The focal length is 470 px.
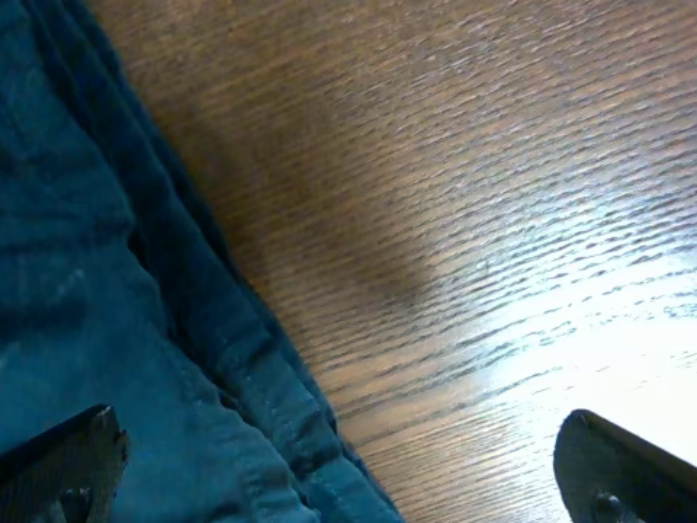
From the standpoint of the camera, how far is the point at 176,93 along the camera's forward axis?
0.107 metres

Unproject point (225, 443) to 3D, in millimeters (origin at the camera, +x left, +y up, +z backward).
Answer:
(34, -51, -130)

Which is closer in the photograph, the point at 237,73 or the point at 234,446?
the point at 237,73

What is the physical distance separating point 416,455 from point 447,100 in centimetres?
10.0

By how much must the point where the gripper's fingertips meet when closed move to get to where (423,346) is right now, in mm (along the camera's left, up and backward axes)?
(-23, 11, -35)

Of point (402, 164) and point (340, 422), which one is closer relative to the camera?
point (402, 164)

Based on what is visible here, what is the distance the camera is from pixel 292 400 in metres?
0.128

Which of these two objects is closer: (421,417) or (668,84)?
(668,84)

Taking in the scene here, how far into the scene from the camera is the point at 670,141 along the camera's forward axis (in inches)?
4.62

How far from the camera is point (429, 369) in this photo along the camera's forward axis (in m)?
0.132

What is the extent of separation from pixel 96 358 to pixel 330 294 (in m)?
0.063

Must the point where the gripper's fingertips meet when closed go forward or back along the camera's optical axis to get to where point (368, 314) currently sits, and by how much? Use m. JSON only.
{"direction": "forward", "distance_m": 0.031}

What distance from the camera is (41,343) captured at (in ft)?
0.391

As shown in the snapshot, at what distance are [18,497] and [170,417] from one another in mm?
63

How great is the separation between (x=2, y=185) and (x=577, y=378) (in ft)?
0.512

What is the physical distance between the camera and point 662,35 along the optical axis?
0.361 ft

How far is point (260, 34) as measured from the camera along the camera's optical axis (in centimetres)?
10.5

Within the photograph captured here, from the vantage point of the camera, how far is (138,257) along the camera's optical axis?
0.114m

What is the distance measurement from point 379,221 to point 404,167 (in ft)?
0.048

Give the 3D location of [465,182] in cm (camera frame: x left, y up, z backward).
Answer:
(-2.9, 2.0, -11.7)

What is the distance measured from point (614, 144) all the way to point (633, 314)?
0.155 ft

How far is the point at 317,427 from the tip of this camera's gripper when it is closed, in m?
0.038

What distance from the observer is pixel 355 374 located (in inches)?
5.15

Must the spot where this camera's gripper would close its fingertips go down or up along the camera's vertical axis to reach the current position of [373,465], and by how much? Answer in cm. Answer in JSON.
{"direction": "down", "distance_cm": 2.7}

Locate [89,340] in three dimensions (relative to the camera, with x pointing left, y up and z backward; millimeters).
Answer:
(67, -20, -120)
